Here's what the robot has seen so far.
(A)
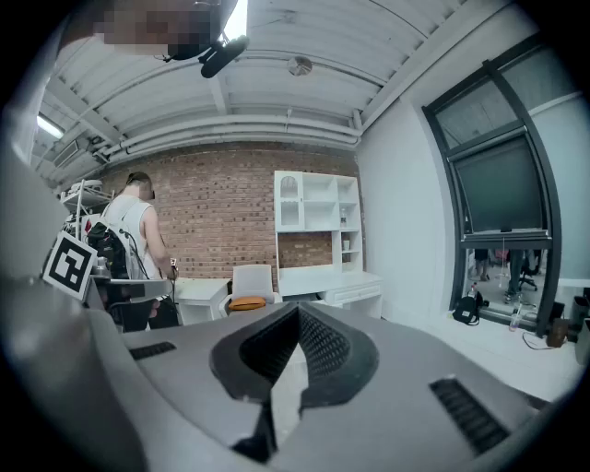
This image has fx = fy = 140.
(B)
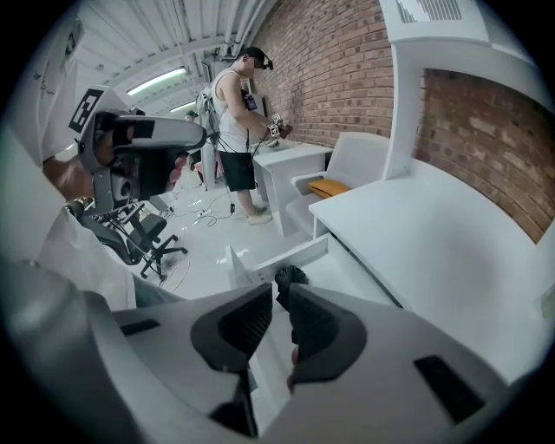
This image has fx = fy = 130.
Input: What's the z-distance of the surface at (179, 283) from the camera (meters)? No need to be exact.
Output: The surface at (179, 283) has a depth from the camera of 1.1m.
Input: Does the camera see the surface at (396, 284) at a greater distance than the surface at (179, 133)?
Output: yes
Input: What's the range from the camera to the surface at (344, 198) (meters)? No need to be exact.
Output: From the lens, the surface at (344, 198) is about 0.4m away.
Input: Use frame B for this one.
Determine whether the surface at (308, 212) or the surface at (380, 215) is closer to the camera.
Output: Weighing the surface at (308, 212) against the surface at (380, 215) for camera distance, the nearer is the surface at (380, 215).
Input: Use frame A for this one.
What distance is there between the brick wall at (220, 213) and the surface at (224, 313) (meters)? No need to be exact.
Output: The 3D distance between the brick wall at (220, 213) and the surface at (224, 313) comes to 1.1m.
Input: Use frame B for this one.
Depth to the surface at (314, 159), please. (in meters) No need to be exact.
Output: From where the picture was taken, the surface at (314, 159) is about 0.9m away.
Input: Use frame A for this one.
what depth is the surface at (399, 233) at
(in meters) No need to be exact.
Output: Measured from the camera, the surface at (399, 233) is 1.3m away.
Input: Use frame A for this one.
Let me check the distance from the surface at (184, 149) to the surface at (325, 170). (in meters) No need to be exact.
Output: Straight-line distance, the surface at (184, 149) to the surface at (325, 170): 2.0m.
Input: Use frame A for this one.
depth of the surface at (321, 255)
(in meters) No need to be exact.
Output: Looking through the camera, the surface at (321, 255) is about 1.8m away.
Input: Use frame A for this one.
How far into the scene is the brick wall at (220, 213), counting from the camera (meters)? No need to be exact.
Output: Relative to the camera, the brick wall at (220, 213) sits at a depth of 1.5m.
